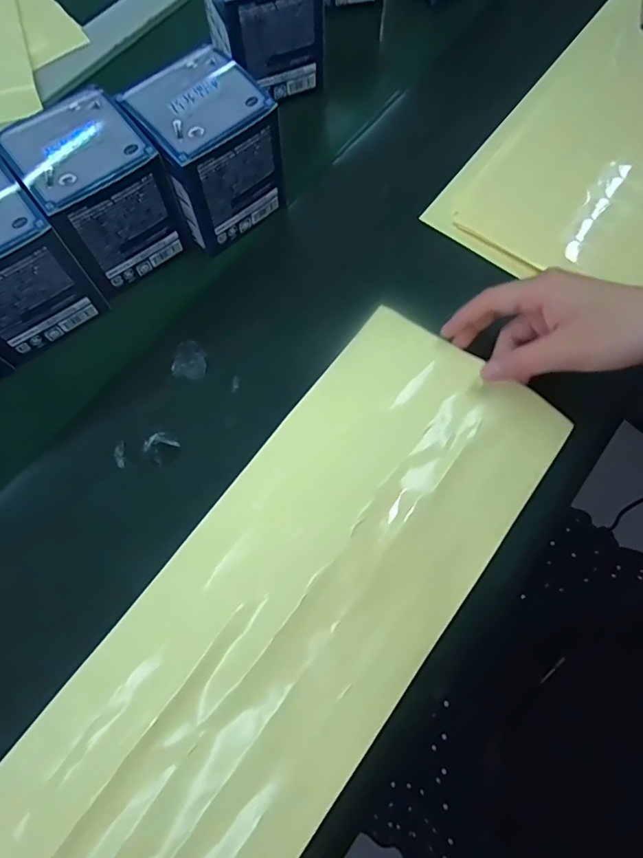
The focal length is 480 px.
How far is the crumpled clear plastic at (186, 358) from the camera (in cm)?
35.5
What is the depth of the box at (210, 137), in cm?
35.3
